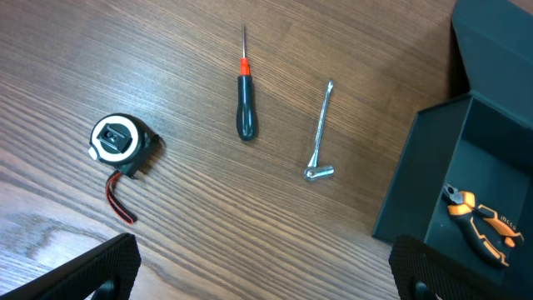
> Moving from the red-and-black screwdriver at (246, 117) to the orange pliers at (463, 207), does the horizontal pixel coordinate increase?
Yes.
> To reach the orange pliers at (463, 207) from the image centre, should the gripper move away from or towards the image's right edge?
Towards.
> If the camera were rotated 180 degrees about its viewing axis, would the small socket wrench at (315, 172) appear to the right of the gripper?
No.
